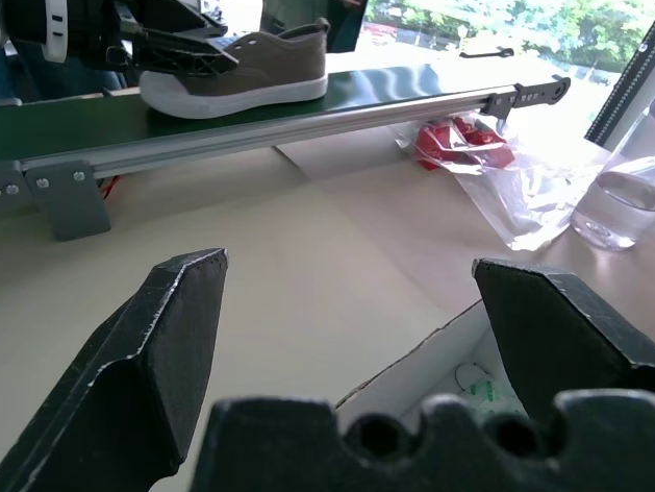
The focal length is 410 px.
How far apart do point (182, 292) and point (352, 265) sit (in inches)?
10.21

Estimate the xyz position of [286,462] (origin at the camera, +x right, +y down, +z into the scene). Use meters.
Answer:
(-0.004, 0.022, 0.043)

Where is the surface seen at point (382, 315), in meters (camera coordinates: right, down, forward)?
(0.039, 0.049, 0.291)

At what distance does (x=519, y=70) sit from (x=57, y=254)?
0.545 metres

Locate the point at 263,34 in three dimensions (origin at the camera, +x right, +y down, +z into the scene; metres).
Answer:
(-0.051, -0.168, 0.324)

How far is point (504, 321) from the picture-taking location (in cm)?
9.0

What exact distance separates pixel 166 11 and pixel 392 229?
0.247 metres

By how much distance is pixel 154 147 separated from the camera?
297mm

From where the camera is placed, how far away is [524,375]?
81 millimetres

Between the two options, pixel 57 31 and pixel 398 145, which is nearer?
pixel 57 31

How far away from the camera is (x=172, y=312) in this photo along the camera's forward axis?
0.067 meters

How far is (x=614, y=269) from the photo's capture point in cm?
35.9

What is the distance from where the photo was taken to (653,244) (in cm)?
38.9

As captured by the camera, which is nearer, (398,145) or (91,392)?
(91,392)

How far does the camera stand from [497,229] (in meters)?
0.378

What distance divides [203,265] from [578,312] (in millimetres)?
70

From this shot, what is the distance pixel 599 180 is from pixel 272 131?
0.292m

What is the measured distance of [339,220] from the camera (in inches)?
14.49

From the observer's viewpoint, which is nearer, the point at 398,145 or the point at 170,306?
the point at 170,306

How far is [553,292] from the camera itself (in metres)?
0.072

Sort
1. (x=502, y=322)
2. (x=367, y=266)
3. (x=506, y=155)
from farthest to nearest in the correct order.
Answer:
(x=506, y=155)
(x=367, y=266)
(x=502, y=322)

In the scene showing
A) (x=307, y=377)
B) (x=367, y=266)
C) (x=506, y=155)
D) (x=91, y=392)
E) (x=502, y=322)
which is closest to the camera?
(x=91, y=392)

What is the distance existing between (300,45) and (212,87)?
0.083 m
